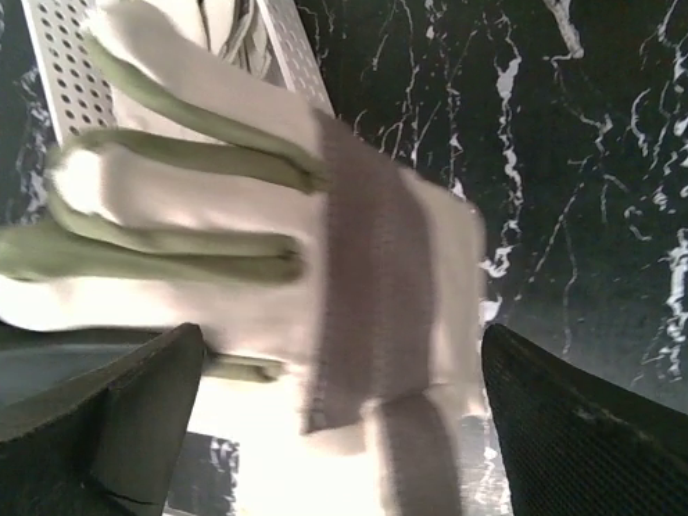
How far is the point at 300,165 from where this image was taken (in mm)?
178

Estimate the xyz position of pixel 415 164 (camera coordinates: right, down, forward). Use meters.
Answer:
(0.052, -0.068, 0.395)

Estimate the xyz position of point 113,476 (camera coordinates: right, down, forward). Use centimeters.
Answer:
(-4.0, 3.7, 9.3)

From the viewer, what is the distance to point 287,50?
0.37m

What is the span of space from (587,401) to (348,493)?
360 mm

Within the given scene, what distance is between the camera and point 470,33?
1.245 feet

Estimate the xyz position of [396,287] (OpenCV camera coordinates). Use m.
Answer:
(0.021, 0.012, 0.215)

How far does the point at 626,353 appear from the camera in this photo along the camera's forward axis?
333 mm

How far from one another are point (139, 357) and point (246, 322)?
6.0 cm

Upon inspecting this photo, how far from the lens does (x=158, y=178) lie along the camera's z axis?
15.1 cm

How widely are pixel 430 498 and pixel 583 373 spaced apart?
12.3 centimetres

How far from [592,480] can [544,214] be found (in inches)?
11.63

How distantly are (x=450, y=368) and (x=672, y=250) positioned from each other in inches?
7.16

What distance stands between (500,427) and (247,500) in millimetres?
377

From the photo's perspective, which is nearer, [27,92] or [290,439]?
[290,439]

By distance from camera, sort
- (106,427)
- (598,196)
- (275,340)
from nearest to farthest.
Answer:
(106,427)
(275,340)
(598,196)

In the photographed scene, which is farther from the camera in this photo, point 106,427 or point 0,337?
point 0,337

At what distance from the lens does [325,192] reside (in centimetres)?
18.5

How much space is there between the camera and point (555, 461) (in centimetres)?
9.7

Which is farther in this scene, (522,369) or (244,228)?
(244,228)

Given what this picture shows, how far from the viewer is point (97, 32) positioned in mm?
139

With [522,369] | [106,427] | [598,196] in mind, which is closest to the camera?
[106,427]

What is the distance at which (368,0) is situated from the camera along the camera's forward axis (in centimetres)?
41.4
